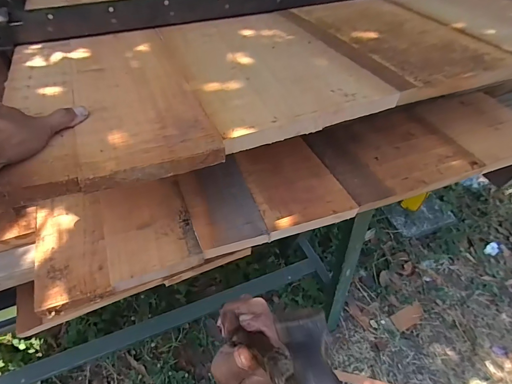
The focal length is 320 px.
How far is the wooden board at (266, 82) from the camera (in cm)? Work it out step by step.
Edge pixels: (162, 30), (398, 99)
True size ≈ 36.4 cm
Size in the image = sqrt((398 - 162)^2 + (99 - 30)^2) = 246 px
Distance from the camera = focal length * true size / size in the image = 320 * 36.4 / 246 = 47.3 cm
